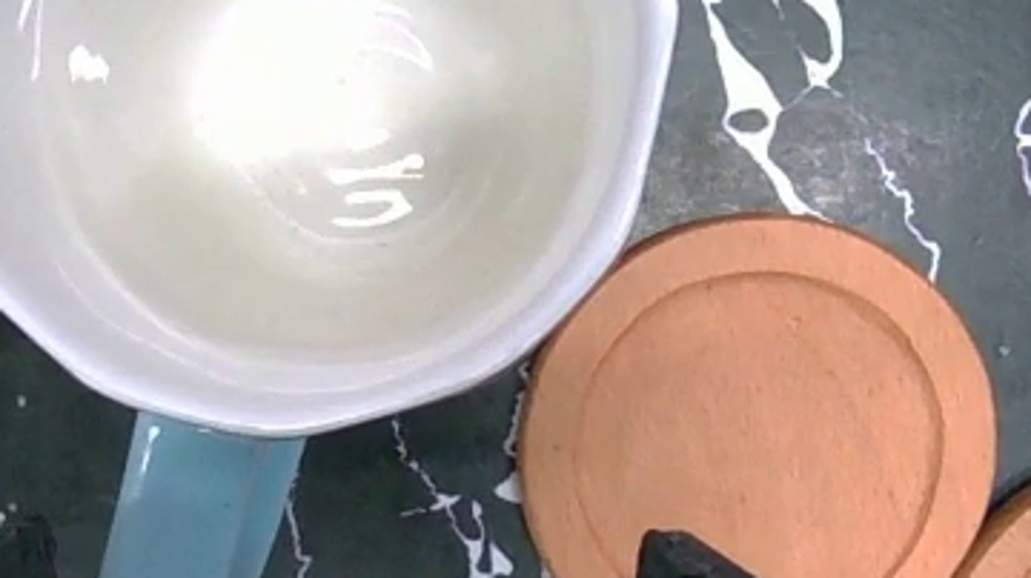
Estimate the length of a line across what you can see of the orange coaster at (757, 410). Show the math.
Actual span ≈ 8.8 cm
Edges: (522, 431), (992, 425)
Apparent span = √((992 − 522)² + (431 − 425)²) = 470 px
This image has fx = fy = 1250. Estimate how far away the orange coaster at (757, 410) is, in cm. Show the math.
Distance = focal length × actual span / apparent span = 1250 × 8.8 / 470 = 23.4 cm
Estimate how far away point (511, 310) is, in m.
0.127
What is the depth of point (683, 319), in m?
0.234
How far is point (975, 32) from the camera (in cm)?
22.9
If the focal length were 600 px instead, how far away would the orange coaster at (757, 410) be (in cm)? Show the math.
Distance = focal length × actual span / apparent span = 600 × 8.8 / 470 = 11.2 cm
